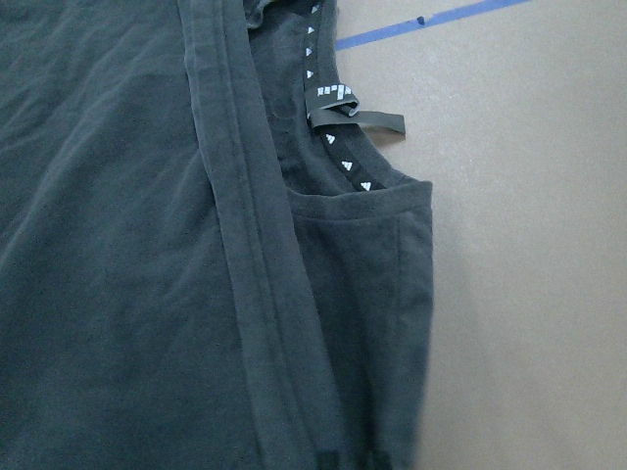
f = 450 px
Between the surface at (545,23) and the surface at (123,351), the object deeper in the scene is the surface at (545,23).
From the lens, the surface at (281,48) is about 31.1 cm away.
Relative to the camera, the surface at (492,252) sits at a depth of 23.9 cm.
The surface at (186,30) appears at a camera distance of 31.0 cm.
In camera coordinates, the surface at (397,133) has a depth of 28.1 cm.
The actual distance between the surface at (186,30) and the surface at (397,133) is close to 16.2 cm.
